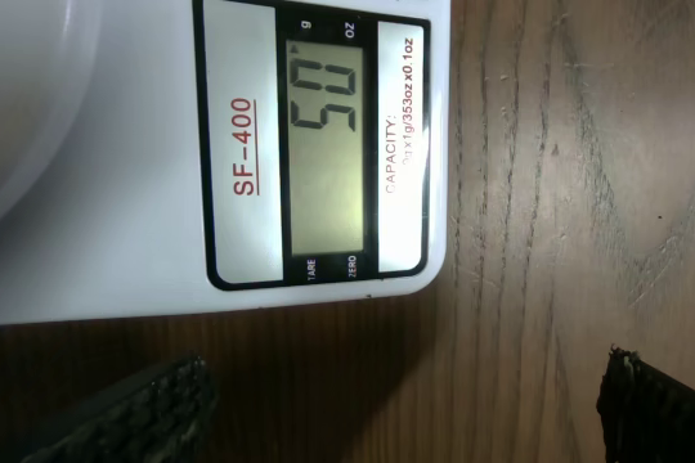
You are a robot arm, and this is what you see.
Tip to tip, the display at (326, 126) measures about 2.0 inches.
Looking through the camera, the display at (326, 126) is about 4.1 inches away.
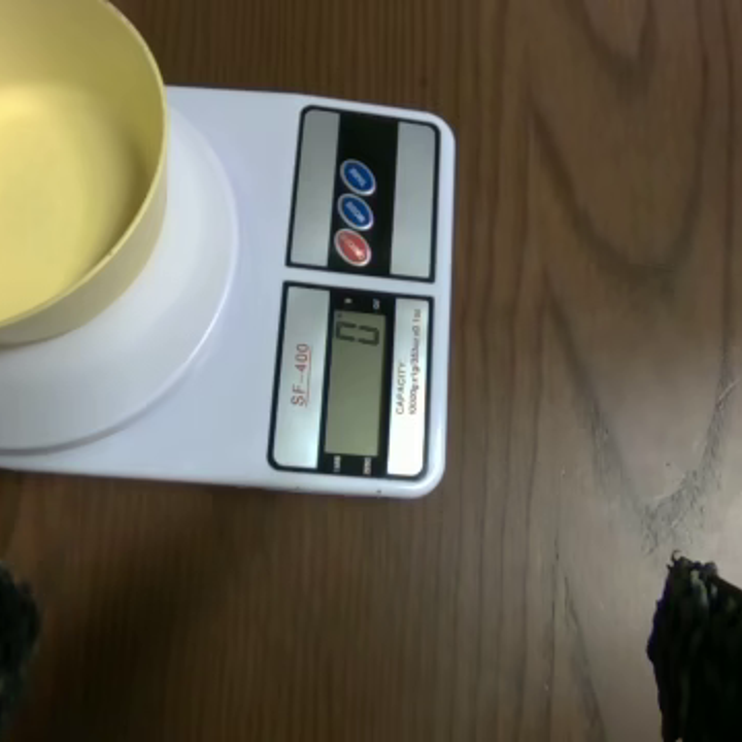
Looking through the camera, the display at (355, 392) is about 9.4 inches away.
